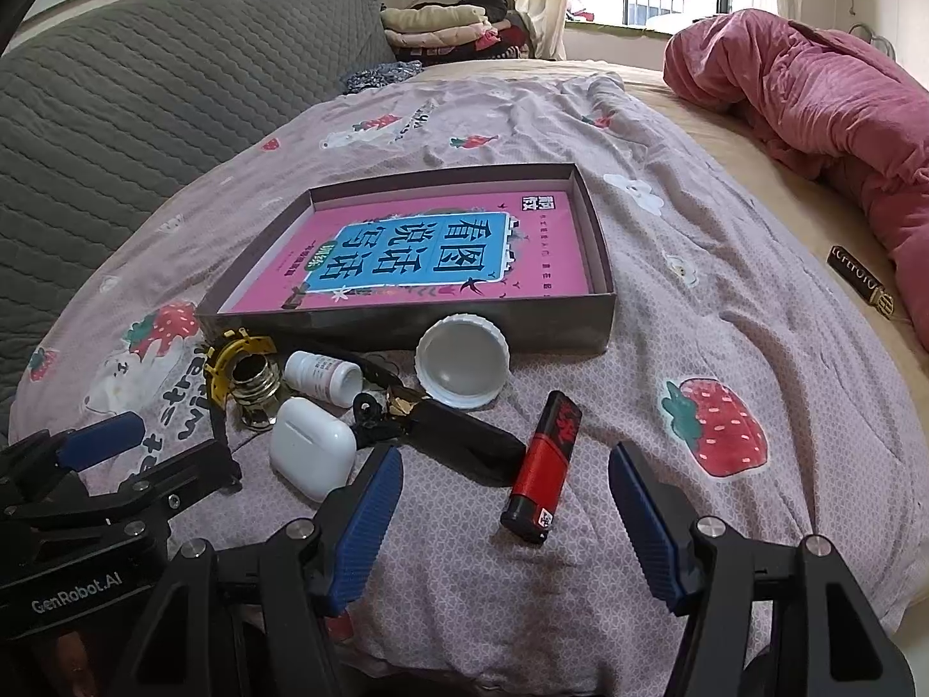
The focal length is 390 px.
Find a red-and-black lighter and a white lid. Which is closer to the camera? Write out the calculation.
Red-and-black lighter: pixel (544, 470), depth ≈ 16.8 cm
White lid: pixel (461, 364), depth ≈ 21.1 cm
Compare the depths: 16.8 < 21.1
Answer: red-and-black lighter
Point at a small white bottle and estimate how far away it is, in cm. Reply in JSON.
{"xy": [320, 377], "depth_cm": 20.9}
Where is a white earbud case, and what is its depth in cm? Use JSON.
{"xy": [311, 450], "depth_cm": 17.0}
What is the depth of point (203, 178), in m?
0.572
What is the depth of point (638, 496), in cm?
9.1
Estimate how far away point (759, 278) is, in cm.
26.9
